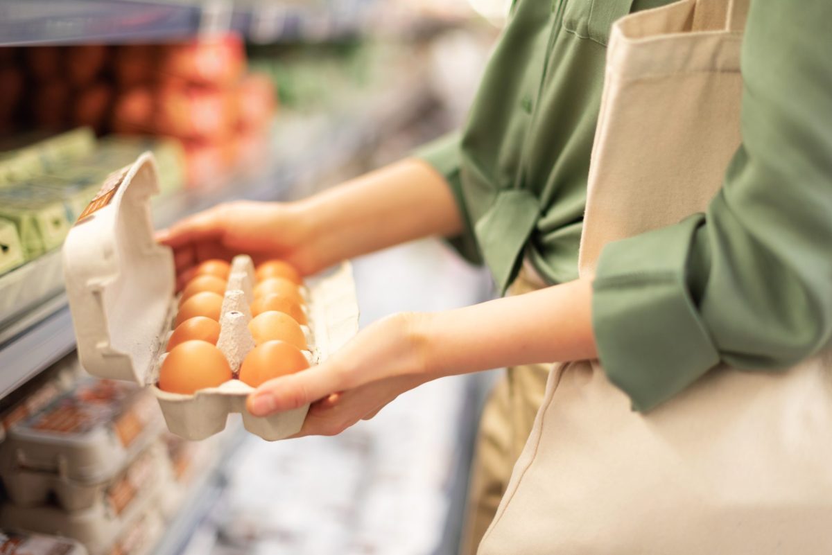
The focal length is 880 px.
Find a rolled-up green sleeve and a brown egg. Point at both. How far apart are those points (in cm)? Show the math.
Rolled-up green sleeve: pixel (451, 174), depth ≈ 81.1 cm
Brown egg: pixel (193, 368), depth ≈ 58.4 cm
Offset in the image plane ≈ 23.8 cm
Depth offset = 81.1 - 58.4 = 22.7 cm
Total distance = √(offset in the image plane² + depth offset²) = √(23.8² + 22.7²) = 32.9 cm
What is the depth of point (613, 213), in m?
0.586
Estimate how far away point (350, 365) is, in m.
0.565
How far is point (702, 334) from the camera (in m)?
0.533
